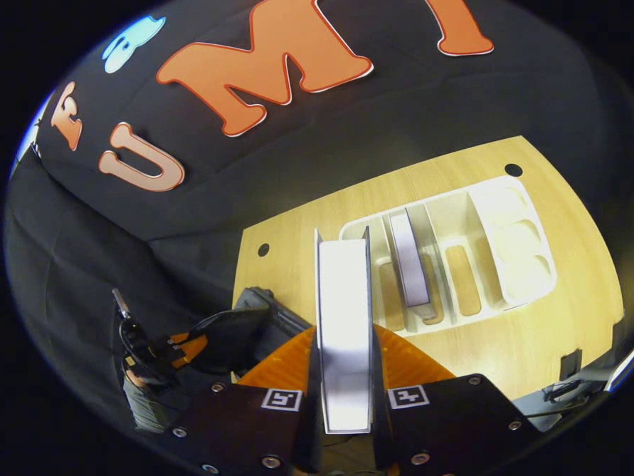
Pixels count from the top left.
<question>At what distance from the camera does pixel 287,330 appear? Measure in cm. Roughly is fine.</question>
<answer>55 centimetres</answer>
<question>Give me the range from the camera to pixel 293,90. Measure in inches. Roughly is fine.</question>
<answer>15 inches</answer>
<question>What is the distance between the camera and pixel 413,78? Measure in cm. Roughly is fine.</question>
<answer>33 centimetres</answer>
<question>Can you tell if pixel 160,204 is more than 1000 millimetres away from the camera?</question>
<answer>No</answer>
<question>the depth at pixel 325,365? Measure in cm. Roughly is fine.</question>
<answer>12 centimetres</answer>
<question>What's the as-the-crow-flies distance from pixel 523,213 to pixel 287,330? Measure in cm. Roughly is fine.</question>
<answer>60 centimetres</answer>
